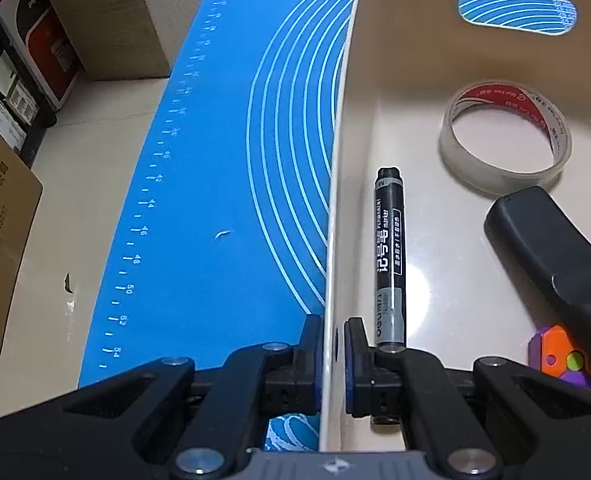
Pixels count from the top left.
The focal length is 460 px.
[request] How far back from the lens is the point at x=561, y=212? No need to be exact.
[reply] Depth: 234 millimetres.
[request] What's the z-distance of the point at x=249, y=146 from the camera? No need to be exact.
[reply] It's about 302 millimetres away.
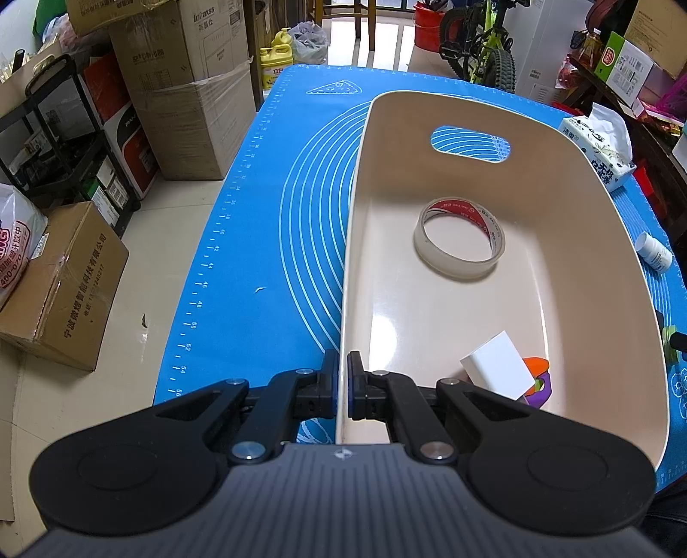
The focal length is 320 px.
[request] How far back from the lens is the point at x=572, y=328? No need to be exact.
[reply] Depth: 224 millimetres.
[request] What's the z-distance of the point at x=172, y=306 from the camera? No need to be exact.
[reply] It's about 745 millimetres away.
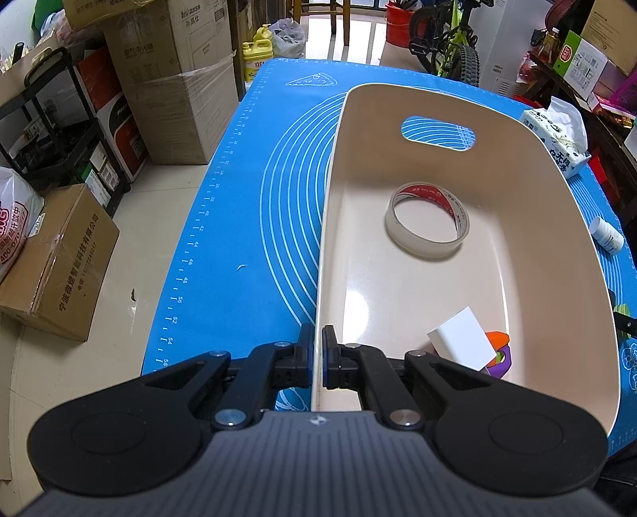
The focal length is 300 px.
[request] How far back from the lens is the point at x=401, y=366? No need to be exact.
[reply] Depth: 91 millimetres.
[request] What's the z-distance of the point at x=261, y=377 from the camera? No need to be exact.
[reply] It's about 75 millimetres away.
